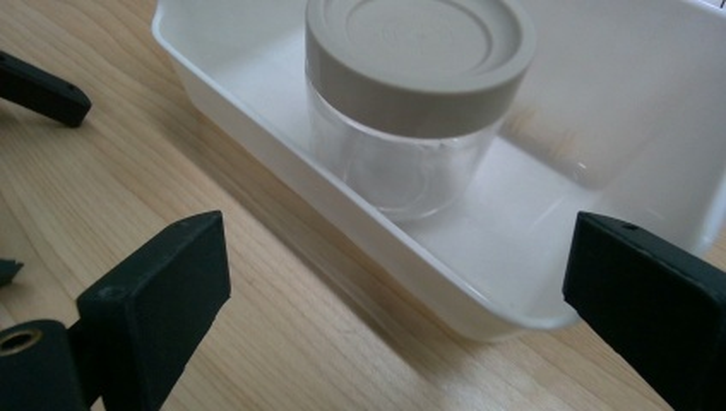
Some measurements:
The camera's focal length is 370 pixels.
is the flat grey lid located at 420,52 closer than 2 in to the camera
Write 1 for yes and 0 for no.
0
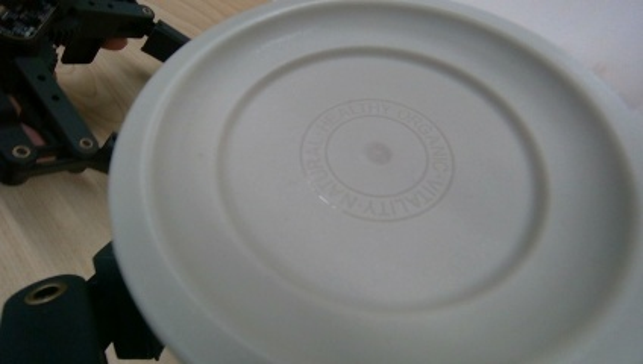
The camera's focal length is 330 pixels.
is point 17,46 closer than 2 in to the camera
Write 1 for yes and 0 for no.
0
